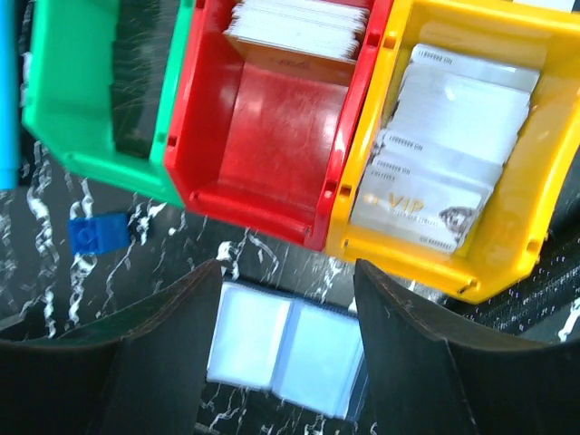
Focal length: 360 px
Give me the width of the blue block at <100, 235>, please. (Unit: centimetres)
3.4 cm
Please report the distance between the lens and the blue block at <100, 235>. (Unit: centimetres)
31.1 cm
